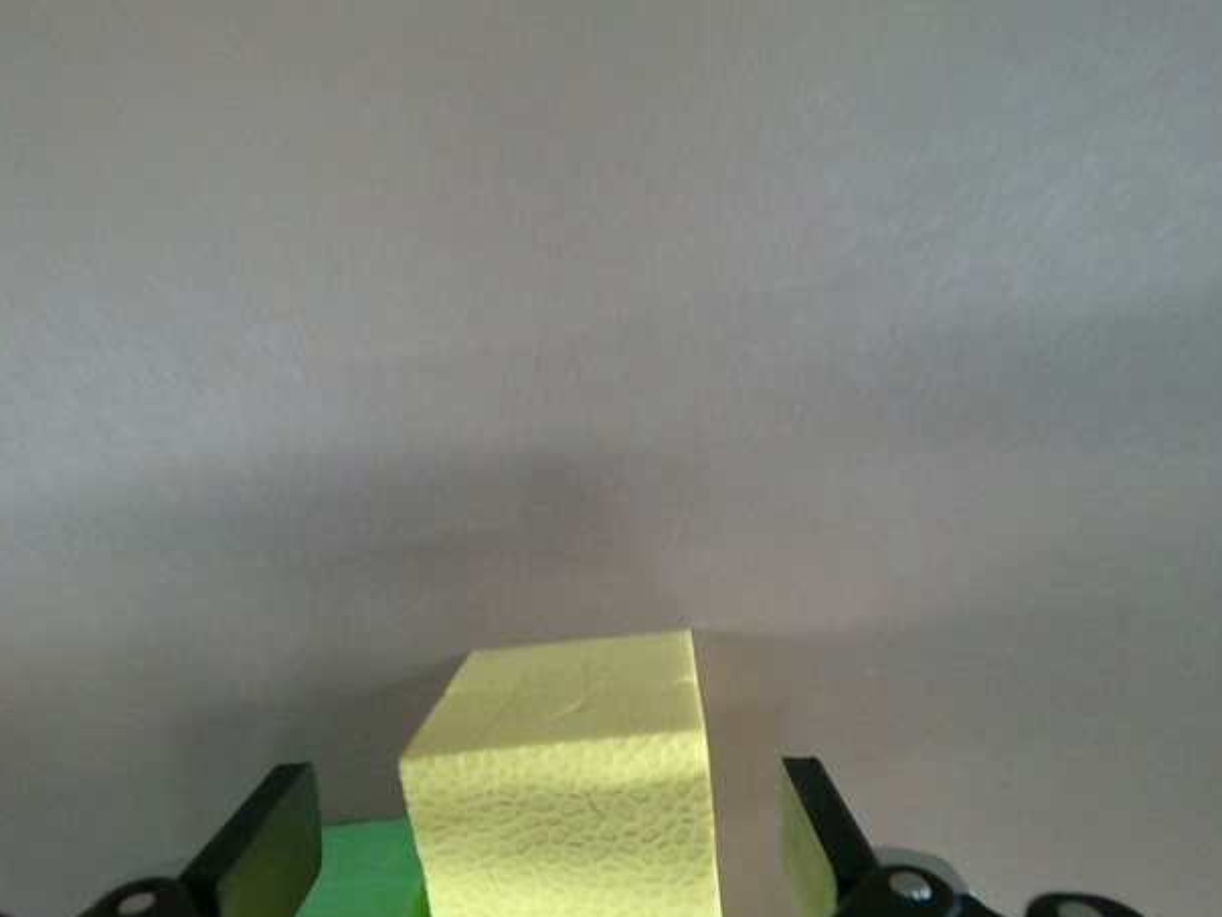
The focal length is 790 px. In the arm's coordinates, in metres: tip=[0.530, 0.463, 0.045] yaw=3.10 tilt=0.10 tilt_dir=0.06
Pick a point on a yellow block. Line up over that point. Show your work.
Yellow block: pixel (567, 810)
Spot straight below the gripper: (550, 774)
Error right in the picture ≈ 0.006 m
Error up in the picture ≈ 0.003 m
Picture right, in the arm's axes = (cos(yaw), sin(yaw)) = (cos(3.10), sin(3.10)) = (-0.999, 0.042)
Picture up, in the arm's axes = (-sin(yaw), cos(yaw)) = (-0.042, -0.999)
Move = error right × picture right + error up × picture up = 0.006 × (-0.999, 0.042) + 0.003 × (-0.042, -0.999) = (-0.006, -0.003) m
Target = tip + move = (0.530, 0.463) + (-0.006, -0.003) = (0.524, 0.460) m
Distance to move = √((-0.006)² + (-0.003)²) = 0.007 m
Already lined up (within 0.02 m)? 0.007 < 0.02, so yes
